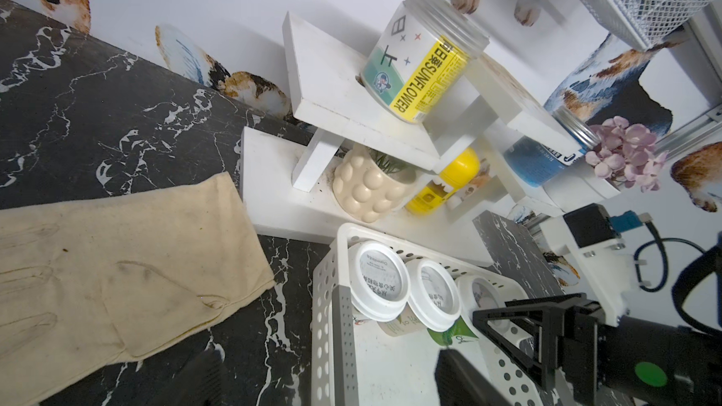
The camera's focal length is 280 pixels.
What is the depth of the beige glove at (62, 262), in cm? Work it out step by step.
True span ≈ 12.5 cm
Edge pixels: (37, 205), (109, 364)
Span in the image = √((109 − 37)² + (364 − 205)²) = 175 px
Depth = focal length × true span / span in the image = 280 × 12.5 / 175 = 20.0 cm
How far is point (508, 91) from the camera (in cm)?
24.5
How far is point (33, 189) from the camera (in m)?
0.22
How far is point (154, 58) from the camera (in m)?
0.39
